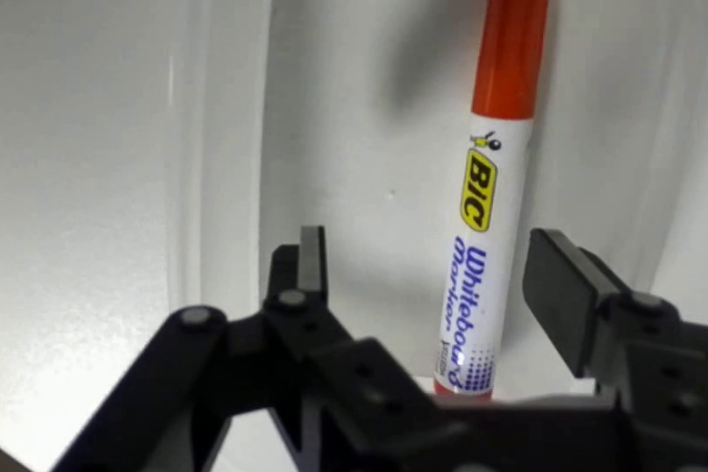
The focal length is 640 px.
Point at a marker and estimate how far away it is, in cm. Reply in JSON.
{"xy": [483, 212], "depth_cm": 18.5}
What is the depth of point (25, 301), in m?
0.228
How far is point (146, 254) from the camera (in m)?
0.218
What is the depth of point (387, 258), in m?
0.212
